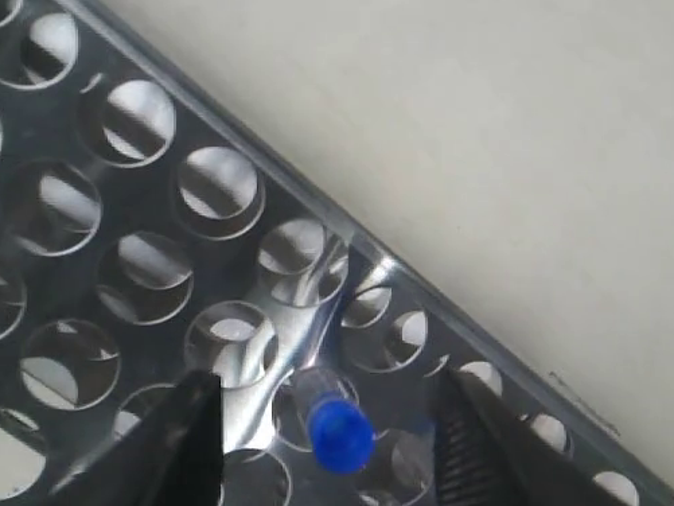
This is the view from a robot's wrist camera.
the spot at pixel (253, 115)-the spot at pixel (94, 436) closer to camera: The spot at pixel (94, 436)
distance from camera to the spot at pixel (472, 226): 0.253 metres
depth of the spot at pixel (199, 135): 0.148 metres
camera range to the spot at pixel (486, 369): 0.167 metres
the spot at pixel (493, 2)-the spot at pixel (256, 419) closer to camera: The spot at pixel (256, 419)
